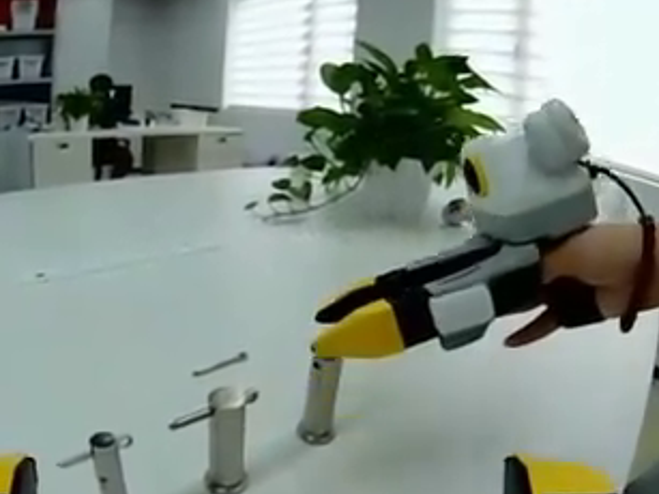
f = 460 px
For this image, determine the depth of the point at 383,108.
831 mm
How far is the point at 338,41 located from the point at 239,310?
3109 mm
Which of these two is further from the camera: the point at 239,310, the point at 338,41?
The point at 338,41
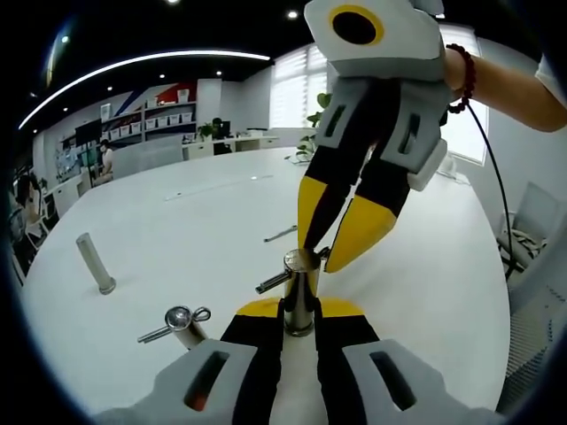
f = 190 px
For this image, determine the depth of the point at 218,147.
3262 mm
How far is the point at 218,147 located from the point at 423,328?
3824 mm
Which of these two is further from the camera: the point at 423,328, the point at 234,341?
The point at 423,328
